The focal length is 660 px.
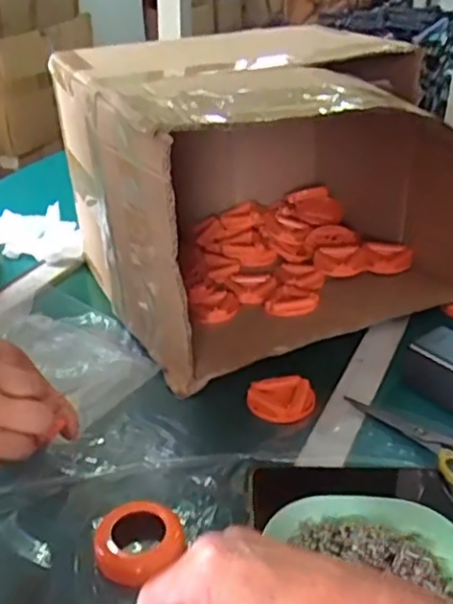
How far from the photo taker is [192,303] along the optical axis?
77.6cm

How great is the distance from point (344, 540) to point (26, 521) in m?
0.247

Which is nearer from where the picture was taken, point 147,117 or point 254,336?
point 147,117

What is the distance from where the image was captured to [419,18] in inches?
99.96

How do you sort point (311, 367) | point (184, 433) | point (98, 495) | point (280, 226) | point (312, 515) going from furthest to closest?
point (280, 226) > point (311, 367) > point (184, 433) > point (98, 495) > point (312, 515)

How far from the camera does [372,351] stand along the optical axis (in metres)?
0.719

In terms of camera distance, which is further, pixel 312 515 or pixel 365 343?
pixel 365 343

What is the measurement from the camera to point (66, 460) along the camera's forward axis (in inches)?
22.75

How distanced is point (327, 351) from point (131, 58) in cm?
41.5

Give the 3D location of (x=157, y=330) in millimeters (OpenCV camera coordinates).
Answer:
(-73, 31, 696)

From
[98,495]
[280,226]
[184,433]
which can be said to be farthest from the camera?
[280,226]

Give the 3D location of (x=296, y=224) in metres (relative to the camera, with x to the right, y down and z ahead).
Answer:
(0.099, -0.110, 0.957)

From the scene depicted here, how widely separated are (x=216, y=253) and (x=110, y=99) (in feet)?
1.118

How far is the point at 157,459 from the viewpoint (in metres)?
0.574

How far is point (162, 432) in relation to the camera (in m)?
0.612

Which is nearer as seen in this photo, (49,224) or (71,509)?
(71,509)

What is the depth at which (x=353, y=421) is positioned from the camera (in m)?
0.612

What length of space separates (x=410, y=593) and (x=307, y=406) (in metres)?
0.366

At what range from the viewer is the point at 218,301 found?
0.787 m

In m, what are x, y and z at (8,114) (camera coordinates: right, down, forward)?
(-0.899, -0.771, 2.729)

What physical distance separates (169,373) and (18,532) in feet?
0.759

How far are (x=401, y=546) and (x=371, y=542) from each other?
0.066 feet

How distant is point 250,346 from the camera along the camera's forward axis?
2.337ft
